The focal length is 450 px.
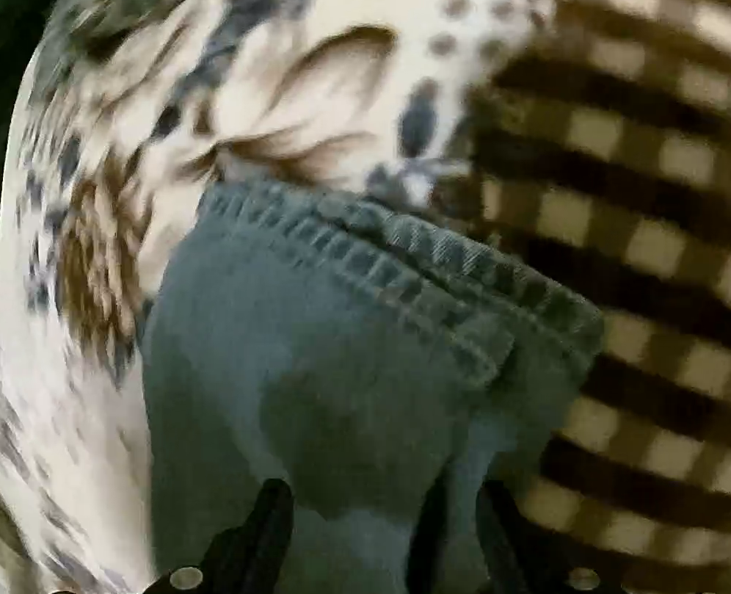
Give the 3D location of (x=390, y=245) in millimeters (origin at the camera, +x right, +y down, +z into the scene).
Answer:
(8, -16, 140)

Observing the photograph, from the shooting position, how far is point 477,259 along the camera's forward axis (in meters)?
0.126

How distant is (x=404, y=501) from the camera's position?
0.444 ft

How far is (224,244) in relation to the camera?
0.563ft

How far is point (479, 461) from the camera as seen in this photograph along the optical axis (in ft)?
0.410

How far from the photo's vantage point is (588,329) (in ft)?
0.362

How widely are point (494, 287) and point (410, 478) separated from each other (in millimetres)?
64

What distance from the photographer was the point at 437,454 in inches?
5.11

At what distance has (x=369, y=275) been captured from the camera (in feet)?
0.459

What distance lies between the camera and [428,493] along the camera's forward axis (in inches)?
5.20

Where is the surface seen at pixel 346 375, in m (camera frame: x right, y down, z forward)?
(-0.006, 0.025, 0.144)

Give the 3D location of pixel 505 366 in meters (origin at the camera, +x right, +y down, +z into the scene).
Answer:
(0.038, 0.018, 0.120)

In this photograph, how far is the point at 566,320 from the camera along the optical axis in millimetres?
113
